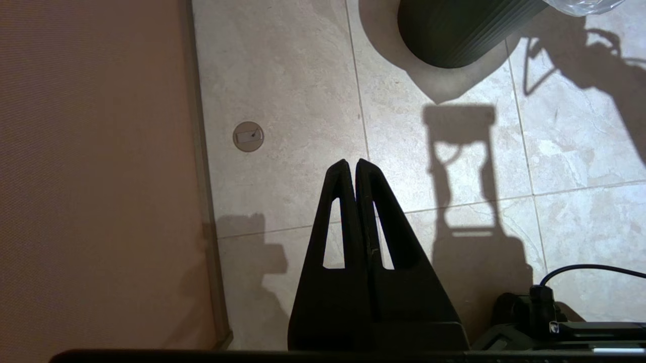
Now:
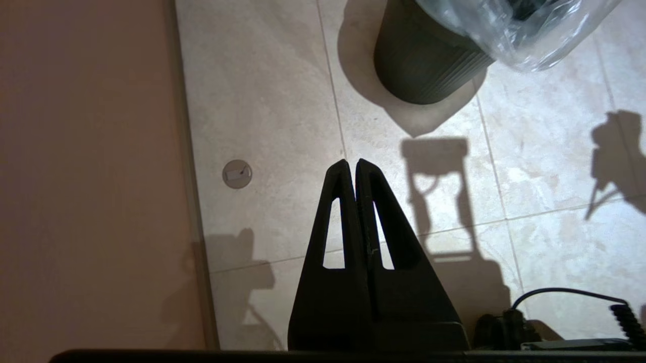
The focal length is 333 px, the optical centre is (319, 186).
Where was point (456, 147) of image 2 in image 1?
[482, 116]
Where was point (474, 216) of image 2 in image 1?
[498, 190]
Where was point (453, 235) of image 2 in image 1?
[475, 209]
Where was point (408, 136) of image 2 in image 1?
[431, 102]
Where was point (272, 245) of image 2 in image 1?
[283, 212]
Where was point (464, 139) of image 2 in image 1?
[492, 107]
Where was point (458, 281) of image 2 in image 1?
[477, 258]
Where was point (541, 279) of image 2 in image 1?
[567, 259]
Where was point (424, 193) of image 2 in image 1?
[445, 164]
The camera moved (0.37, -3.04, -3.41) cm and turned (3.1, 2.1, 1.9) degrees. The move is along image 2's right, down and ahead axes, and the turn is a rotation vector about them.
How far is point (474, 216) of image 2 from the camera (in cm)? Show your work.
In image 1: (498, 190)
Lens distortion: small
Corrected for the turn = (498, 190) rotated by (-3.1, -2.1, -1.9) degrees = (483, 202)
Disparity in y = 202 - 216 = -14 px
Pixels from centre = 202 - 186 = 16 px
Depth = (focal length * move down - pixels from centre * move ahead) / disparity = (333 * (-3.04) - 16 * (-3.41)) / (-14) = (-1012.32 - (-54.56)) / (-14) = -957.76 / (-14) = 68.4 cm
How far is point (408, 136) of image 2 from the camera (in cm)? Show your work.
In image 1: (431, 102)
Lens distortion: small
Corrected for the turn = (431, 102) rotated by (-3.1, -2.1, -1.9) degrees = (414, 118)
Disparity in y = 118 - 136 = -18 px
Pixels from centre = 118 - 186 = -68 px
Depth = (focal length * move down - pixels from centre * move ahead) / disparity = (333 * (-3.04) - (-68) * (-3.41)) / (-18) = (-1012.32 - 231.88) / (-18) = -1244.2 / (-18) = 69.1 cm
